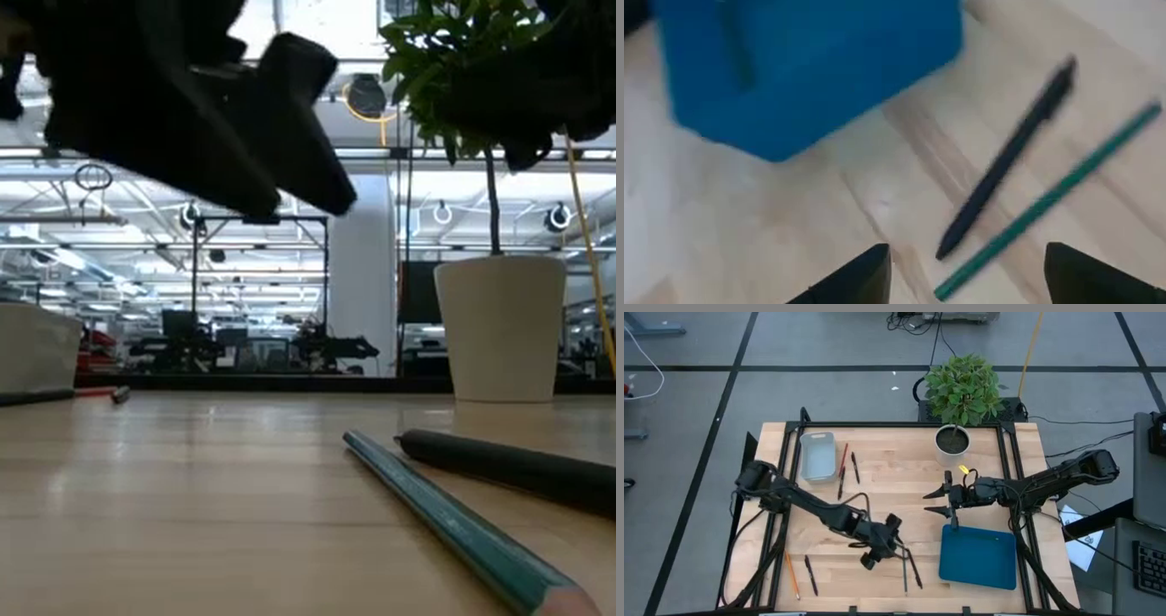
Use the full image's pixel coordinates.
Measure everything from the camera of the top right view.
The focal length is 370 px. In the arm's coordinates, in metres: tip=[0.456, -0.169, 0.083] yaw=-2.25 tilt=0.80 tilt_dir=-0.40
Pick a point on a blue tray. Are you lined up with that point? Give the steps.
Blue tray: pixel (806, 60)
Where the gripper would land if lowered straight down: (1004, 298)
Gap right in the picture ≈ -0.087 m
Gap up in the picture ≈ 0.115 m
Picture right, in the arm's axes = (cos(yaw), sin(yaw)) = (cos(-2.25), sin(-2.25)) = (-0.628, -0.778)
Picture up, in the arm's axes = (-sin(yaw), cos(yaw)) = (0.778, -0.628)
Move = gap right * picture right + gap up * picture up = -0.087 * (-0.628, -0.778) + 0.115 * (0.778, -0.628) = (0.144, -0.005) m
Goal = tip + move = (0.456, -0.169) + (0.144, -0.005) = (0.600, -0.174) m
Length of the move = sqrt(0.144^2 + (-0.005)^2) = 0.144 m
Lined up (within 0.02 m)? 0.144 >= 0.02, so no
